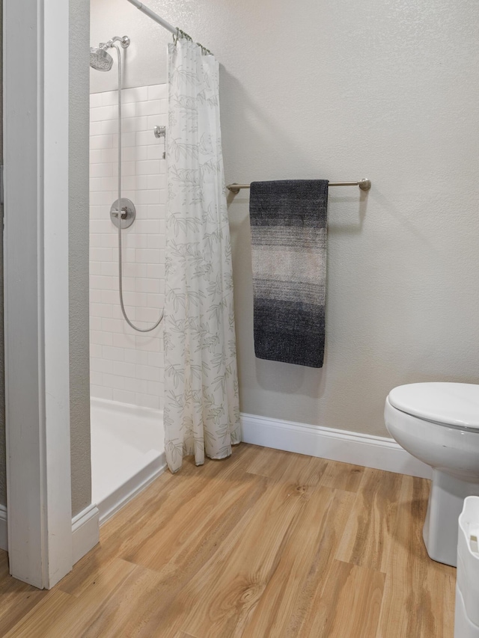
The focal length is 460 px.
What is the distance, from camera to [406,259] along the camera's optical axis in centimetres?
190

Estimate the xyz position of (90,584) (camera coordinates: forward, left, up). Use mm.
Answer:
(1308, 422, -754)

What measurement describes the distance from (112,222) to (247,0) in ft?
4.01

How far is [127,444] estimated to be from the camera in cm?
213

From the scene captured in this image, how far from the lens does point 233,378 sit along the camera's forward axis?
2.14m

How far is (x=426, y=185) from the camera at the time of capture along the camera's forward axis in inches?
72.1

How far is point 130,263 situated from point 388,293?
4.35ft

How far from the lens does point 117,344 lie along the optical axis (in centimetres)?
254

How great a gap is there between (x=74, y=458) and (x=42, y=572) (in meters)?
0.31

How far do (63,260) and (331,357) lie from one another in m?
1.27

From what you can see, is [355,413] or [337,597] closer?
[337,597]

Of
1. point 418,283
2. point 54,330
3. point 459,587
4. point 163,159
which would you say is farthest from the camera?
point 163,159

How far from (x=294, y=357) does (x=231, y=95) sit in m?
1.24

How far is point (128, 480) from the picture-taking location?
1.75 m

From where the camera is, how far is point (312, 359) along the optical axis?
2.00 metres

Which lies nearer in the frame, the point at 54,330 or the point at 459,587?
the point at 459,587

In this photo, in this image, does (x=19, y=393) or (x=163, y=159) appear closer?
(x=19, y=393)

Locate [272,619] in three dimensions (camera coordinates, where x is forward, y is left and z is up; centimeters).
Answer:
(121, -9, -79)

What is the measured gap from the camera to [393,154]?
1869 mm

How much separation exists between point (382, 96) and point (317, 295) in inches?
33.0

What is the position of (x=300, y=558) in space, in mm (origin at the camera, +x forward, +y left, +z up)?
(1447, -192, -753)

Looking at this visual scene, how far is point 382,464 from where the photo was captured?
203 centimetres

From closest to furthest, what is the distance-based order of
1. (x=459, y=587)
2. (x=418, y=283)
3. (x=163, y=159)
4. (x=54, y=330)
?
(x=459, y=587) < (x=54, y=330) < (x=418, y=283) < (x=163, y=159)
